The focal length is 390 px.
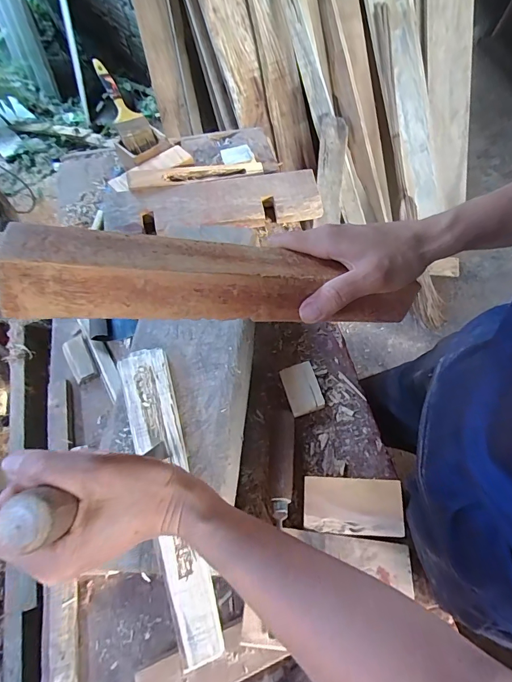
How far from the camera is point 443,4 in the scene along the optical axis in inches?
43.23

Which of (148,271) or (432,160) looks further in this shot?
(432,160)

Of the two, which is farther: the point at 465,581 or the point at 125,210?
the point at 125,210

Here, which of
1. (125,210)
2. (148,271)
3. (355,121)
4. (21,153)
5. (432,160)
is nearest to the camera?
(148,271)

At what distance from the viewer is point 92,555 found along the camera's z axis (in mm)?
245

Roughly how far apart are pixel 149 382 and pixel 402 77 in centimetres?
127.0

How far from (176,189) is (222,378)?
46.4 centimetres

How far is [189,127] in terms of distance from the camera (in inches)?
52.10

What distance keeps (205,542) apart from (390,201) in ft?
4.09

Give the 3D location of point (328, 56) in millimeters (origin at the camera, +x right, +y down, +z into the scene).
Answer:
(211, -823, 1039)

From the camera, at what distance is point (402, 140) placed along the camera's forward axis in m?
1.21

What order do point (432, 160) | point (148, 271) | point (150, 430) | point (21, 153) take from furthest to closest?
point (21, 153) → point (432, 160) → point (150, 430) → point (148, 271)

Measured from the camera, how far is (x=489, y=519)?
0.914 ft

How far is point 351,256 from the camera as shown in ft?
0.93

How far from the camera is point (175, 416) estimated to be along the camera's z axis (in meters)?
0.46

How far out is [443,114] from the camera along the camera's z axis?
126.7 centimetres

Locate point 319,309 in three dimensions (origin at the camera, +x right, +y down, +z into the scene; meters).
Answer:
(0.047, -0.025, 0.277)

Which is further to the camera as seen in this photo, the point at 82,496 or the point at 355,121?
the point at 355,121

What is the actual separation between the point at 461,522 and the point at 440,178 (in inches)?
56.28

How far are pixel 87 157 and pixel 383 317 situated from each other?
895 millimetres

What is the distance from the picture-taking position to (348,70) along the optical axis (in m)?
1.04

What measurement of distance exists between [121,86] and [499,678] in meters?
1.94

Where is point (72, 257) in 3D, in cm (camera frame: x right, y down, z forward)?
(-10.2, -4.9, 22.6)
